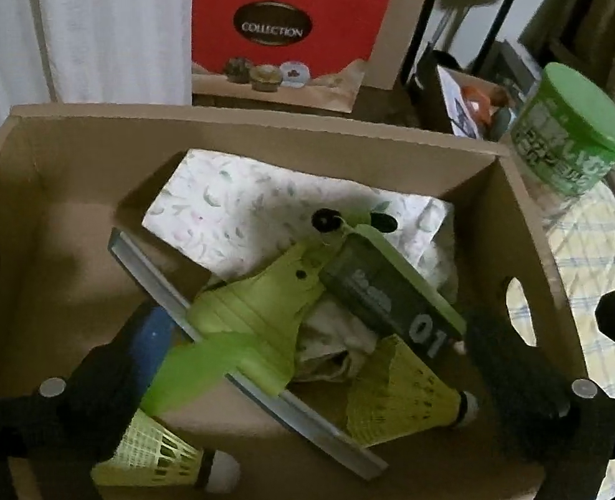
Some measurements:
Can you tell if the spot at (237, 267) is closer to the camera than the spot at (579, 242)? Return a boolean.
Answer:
True
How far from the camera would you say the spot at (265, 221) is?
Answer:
9.5 inches
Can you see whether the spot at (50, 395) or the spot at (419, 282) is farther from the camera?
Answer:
The spot at (419, 282)
